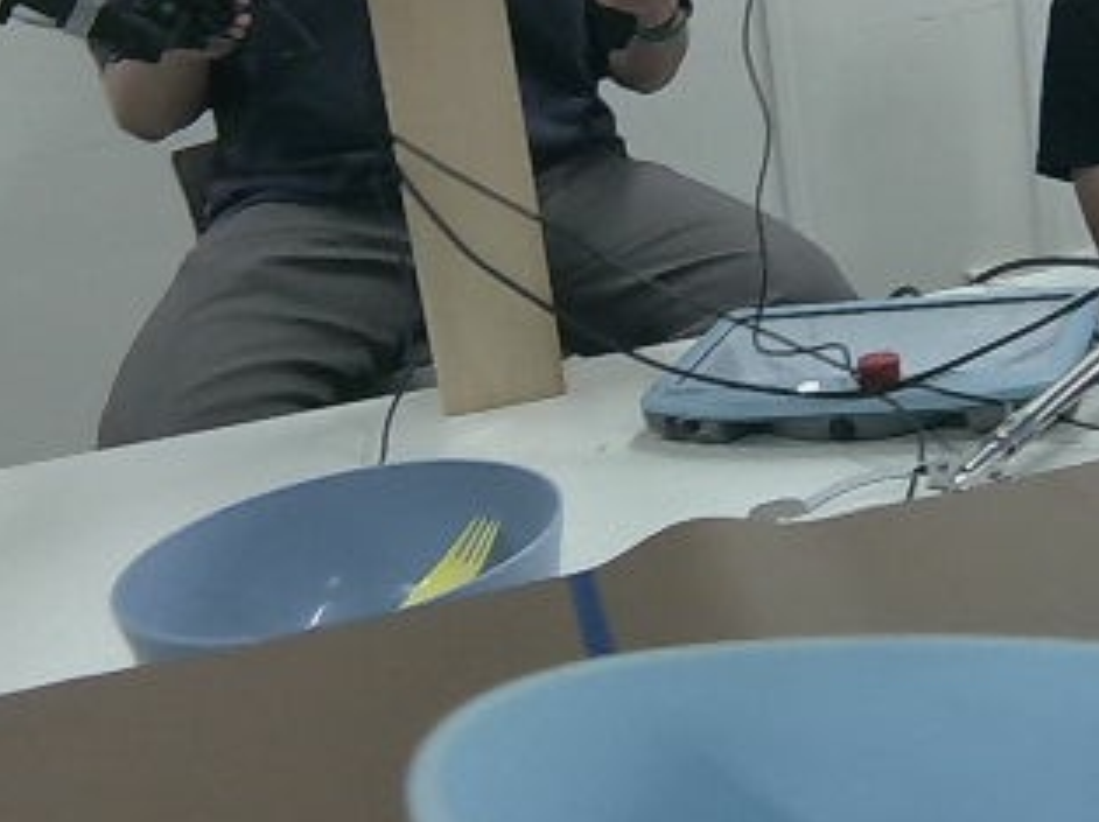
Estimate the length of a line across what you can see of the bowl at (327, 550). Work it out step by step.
True size ≈ 19.3 cm
Opposite edges: (114, 598), (558, 499)
Size in pixels = sqrt((558 - 114)^2 + (598 - 499)^2) = 455 px
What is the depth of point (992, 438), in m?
0.95
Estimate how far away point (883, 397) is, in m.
1.02
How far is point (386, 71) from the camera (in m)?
1.16
